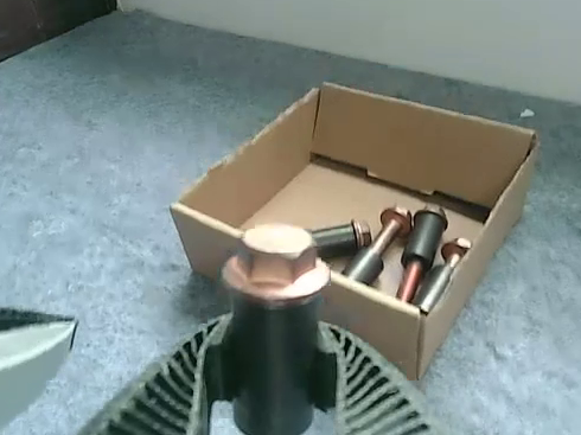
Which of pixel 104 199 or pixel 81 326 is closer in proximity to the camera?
pixel 81 326

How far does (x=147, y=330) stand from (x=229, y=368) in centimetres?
19.8

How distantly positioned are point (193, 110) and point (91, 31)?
27.5cm

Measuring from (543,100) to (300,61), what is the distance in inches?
9.10

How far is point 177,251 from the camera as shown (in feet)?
1.12

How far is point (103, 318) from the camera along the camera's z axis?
1.009 ft

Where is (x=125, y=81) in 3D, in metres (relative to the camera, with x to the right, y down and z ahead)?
(-0.166, -0.137, 0.549)

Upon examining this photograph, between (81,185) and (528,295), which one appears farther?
(81,185)

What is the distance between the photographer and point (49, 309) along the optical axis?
1.044 feet

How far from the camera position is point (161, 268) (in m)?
0.33

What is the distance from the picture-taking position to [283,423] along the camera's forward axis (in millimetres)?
114

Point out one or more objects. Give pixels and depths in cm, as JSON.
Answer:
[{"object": "copper bolt", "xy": [275, 262], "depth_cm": 10.2}]

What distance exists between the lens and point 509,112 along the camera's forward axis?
0.42 m

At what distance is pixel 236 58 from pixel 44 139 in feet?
0.67

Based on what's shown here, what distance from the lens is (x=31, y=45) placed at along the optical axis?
0.67 m

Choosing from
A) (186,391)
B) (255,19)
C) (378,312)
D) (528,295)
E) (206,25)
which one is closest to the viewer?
(186,391)

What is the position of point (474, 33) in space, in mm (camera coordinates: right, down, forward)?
(151, -150, 438)

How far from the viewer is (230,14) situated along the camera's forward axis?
23.67 inches
